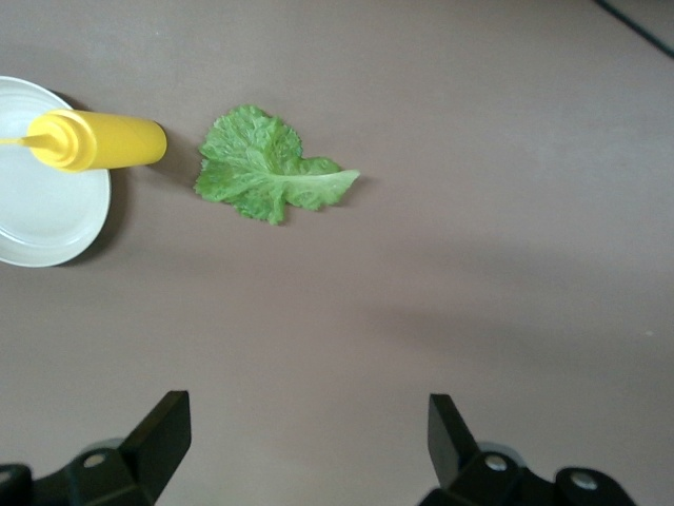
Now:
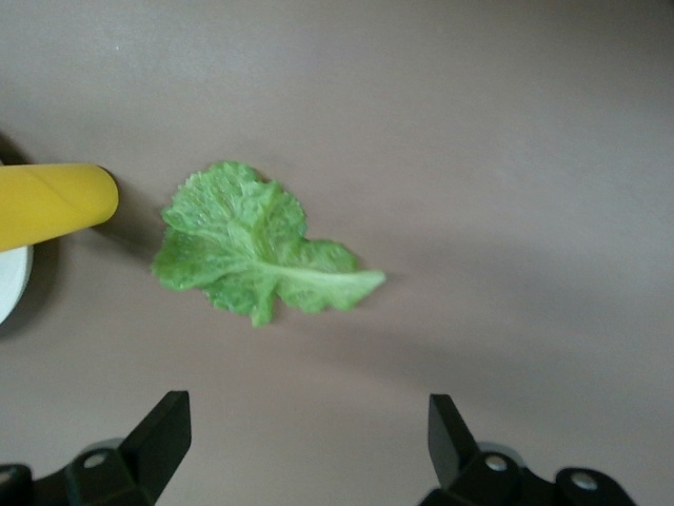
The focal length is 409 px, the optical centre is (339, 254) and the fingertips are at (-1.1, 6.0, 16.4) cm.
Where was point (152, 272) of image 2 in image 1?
[196, 191]
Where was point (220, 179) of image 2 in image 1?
[238, 119]
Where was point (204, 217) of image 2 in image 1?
[229, 148]
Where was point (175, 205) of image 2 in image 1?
[208, 140]
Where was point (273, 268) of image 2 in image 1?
[281, 177]
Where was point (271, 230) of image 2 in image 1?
[277, 153]
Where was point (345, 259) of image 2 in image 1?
[332, 168]
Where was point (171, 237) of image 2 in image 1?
[206, 167]
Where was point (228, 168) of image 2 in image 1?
[242, 110]
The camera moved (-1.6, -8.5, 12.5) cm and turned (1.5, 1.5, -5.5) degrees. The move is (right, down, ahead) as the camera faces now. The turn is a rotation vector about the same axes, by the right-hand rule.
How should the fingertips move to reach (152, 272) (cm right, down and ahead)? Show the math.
Match in image 1: (196, 191)
Lens distortion: small
With the camera's turn undone = (196, 191) rotated by (-1.5, -1.5, 5.5) degrees = (191, 187)
Parallax in y = 187 − 272 = -85 px
Pixels from centre = 187 − 254 = -67 px
Depth = (focal length × move down − pixels from centre × move ahead) ÷ parallax = (409 × (-8.5) − (-67) × 12.5) ÷ (-85) = (-3476.5 − (-837.5)) ÷ (-85) = -2639 ÷ (-85) = 31.0 cm
Right of the camera ≈ -14.4 cm
Down from the camera ≈ 1.4 cm
From the fingertips = (right, down, depth) − fingertips = (-14.4, 1.4, 31.0) − (-1.1, 6.0, 16.4) = (-13.3, -4.6, 14.6) cm
Would closing now pinch that exact spot? no
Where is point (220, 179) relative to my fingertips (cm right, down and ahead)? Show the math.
Match in image 1: (238, 119)
Lens distortion: small
With the camera's turn undone = (238, 119) rotated by (-1.5, -1.5, 5.5) degrees = (240, 120)
Parallax in y = 120 − 179 = -59 px
Pixels from centre = 120 − 254 = -134 px
Depth = (focal length × move down − pixels from centre × move ahead) ÷ parallax = (409 × (-8.5) − (-134) × 12.5) ÷ (-59) = (-3476.5 − (-1675)) ÷ (-59) = -1801.5 ÷ (-59) = 30.5 cm
Right of the camera = (x − centre x) × depth ÷ focal length = (220 − 339) × 30.5 ÷ 409 = -8.9 cm
Down from the camera = (y − centre y) × depth ÷ focal length = (179 − 254) × 30.5 ÷ 409 = -5.6 cm
From the fingertips = (right, down, depth) − fingertips = (-8.9, -5.6, 30.5) − (-1.1, 6.0, 16.4) = (-7.8, -11.6, 14.1) cm
Would closing now pinch that exact spot? no
